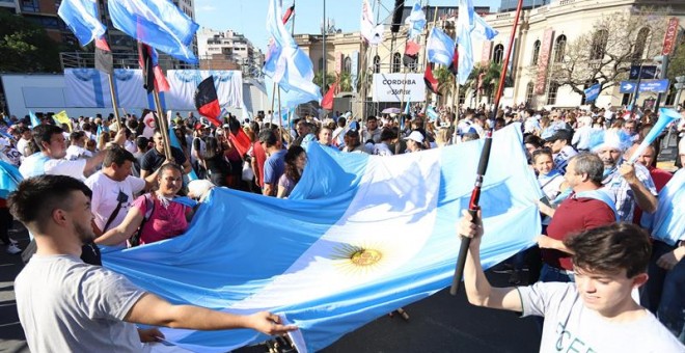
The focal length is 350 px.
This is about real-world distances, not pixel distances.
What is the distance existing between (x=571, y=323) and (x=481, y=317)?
8.31 ft

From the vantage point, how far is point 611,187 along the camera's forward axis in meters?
3.27

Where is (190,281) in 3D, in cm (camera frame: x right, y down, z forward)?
(-123, 85, 280)

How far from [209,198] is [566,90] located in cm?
4636

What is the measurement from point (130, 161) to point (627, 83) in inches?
889

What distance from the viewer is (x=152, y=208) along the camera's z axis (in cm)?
292

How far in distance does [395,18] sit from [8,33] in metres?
39.9

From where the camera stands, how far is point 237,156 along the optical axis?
253 inches

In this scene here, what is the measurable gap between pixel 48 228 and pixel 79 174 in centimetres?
272

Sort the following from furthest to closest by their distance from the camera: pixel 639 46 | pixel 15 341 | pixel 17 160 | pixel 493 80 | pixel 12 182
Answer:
pixel 493 80, pixel 639 46, pixel 17 160, pixel 12 182, pixel 15 341

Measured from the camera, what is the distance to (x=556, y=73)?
3738 centimetres

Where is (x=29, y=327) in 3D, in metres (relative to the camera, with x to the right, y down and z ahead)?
(-1.27, 0.61, 1.41)

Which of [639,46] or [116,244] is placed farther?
[639,46]

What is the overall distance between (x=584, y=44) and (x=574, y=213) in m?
41.7

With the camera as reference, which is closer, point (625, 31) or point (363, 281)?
point (363, 281)

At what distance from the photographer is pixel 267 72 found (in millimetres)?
6223

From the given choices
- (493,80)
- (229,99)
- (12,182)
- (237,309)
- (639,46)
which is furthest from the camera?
(493,80)

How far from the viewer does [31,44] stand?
3366 cm

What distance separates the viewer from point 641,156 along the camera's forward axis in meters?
3.40

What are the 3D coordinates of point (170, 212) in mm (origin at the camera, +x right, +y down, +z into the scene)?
(-1485, 309, 2992)

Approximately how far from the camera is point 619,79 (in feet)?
112

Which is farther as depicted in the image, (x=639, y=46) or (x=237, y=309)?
(x=639, y=46)

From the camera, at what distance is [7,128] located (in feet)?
38.3
